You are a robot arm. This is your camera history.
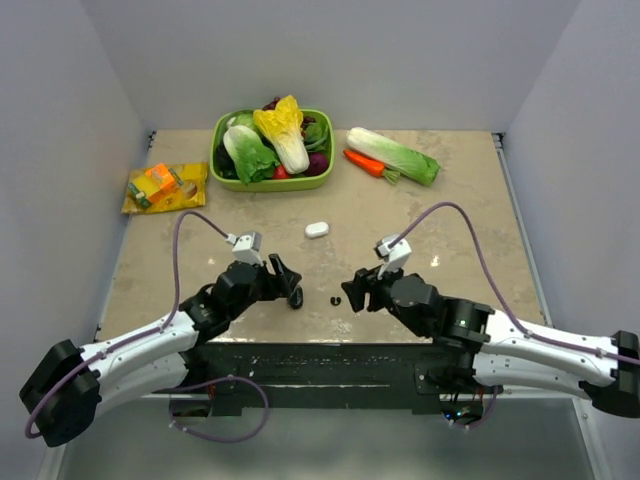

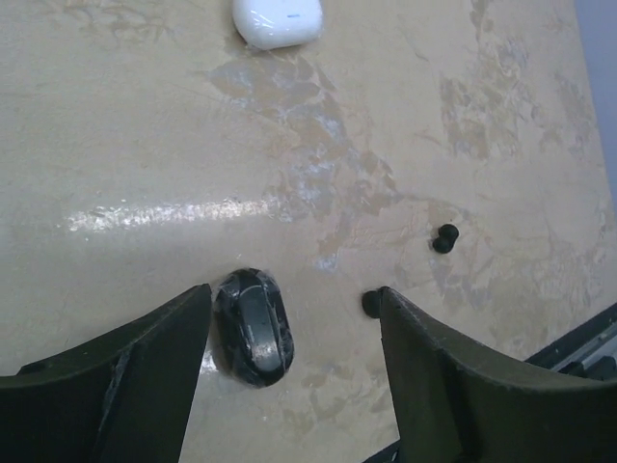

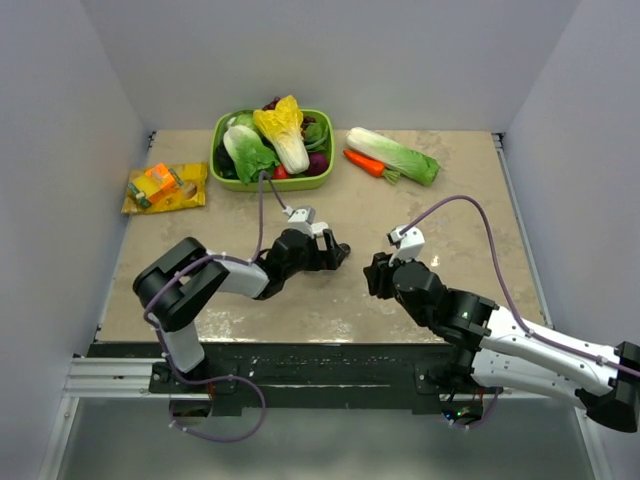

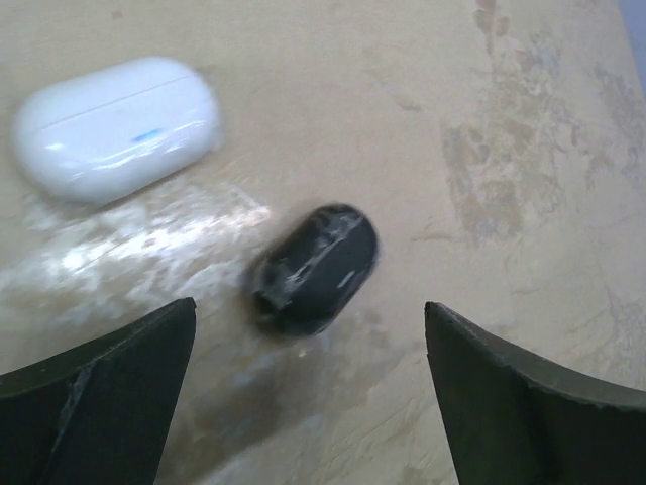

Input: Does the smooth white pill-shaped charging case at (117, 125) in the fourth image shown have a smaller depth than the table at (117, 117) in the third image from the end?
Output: yep
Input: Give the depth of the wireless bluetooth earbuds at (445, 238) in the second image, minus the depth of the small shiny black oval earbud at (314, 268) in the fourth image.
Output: 0.169 m
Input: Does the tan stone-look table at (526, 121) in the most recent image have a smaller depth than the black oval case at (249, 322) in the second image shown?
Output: nope
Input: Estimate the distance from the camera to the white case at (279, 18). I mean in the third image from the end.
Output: 0.236 m
